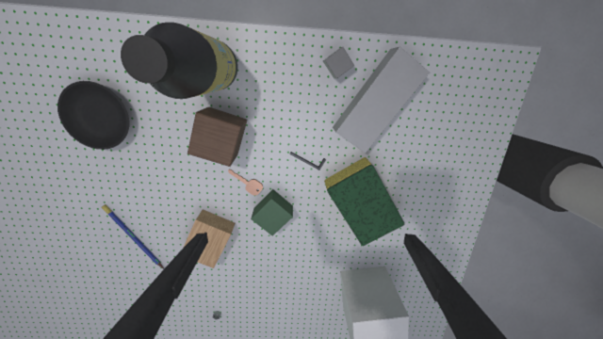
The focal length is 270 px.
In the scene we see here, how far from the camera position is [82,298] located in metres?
0.453

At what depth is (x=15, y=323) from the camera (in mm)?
466

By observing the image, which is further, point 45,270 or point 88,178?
point 45,270

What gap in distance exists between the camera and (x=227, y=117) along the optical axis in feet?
1.086

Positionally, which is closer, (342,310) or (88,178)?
(88,178)

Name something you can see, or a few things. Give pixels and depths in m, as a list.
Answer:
- sponge [364,201]: 0.364 m
- bottle [180,62]: 0.199 m
- hex key [308,162]: 0.378 m
- cube [217,136]: 0.312 m
- block [338,63]: 0.315 m

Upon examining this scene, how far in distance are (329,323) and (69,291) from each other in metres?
0.446

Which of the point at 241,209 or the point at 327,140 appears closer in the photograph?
the point at 327,140

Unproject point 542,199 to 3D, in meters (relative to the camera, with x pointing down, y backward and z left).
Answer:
(0.044, -0.395, -0.354)

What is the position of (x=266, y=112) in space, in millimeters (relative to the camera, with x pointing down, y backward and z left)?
(-76, -356, 47)

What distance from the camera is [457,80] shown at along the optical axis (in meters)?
0.350

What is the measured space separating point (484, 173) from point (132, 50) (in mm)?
450

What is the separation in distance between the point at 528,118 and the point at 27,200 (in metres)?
1.427

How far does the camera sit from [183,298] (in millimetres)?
460

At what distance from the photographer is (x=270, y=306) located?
1.547 ft

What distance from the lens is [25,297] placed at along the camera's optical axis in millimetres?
447

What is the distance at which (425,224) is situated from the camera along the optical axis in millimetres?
424

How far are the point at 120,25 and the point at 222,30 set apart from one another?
120 mm
